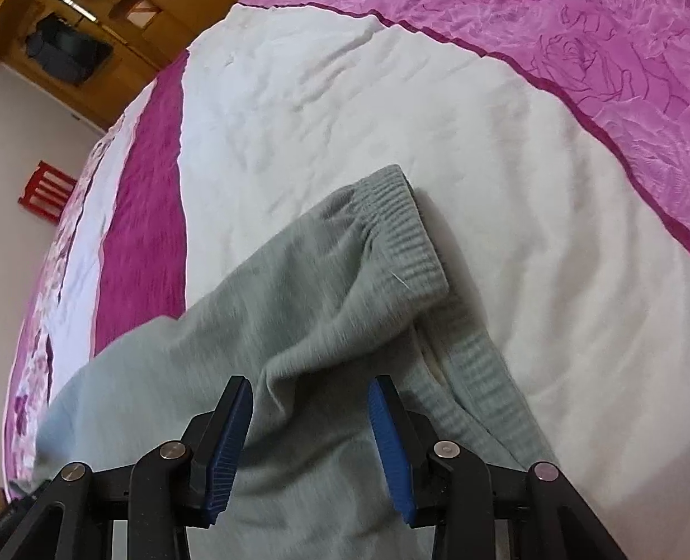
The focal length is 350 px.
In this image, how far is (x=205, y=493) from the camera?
6.1 cm

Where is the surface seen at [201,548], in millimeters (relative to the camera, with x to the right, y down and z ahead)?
(-82, 161, 146)

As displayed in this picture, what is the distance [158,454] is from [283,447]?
85 mm

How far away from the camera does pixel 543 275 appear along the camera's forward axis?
123 mm

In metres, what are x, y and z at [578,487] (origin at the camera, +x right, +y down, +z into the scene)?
(0.089, 0.074, 0.088)

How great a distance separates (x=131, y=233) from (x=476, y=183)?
0.385m

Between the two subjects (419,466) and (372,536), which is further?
(372,536)

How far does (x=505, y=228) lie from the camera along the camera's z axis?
0.138 meters

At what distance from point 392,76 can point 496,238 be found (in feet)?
0.528

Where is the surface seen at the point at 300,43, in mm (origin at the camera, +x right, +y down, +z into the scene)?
(-46, -288, 343)

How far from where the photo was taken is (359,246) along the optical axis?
0.136 m

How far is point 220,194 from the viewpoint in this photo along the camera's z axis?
275 mm

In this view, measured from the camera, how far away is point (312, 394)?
142 mm

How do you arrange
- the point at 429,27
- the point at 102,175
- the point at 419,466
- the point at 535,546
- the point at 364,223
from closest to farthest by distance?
the point at 535,546, the point at 419,466, the point at 364,223, the point at 429,27, the point at 102,175

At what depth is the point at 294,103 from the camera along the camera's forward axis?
27.7cm

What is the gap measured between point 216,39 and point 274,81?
644 mm

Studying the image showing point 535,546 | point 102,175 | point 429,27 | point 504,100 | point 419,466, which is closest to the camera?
point 535,546

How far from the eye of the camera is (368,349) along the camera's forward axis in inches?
4.94

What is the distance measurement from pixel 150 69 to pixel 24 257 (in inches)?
79.67

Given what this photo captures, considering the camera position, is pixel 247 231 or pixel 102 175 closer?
pixel 247 231

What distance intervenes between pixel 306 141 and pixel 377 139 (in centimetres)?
6.5

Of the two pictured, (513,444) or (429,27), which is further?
(429,27)

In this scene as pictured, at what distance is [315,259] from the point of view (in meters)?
0.141
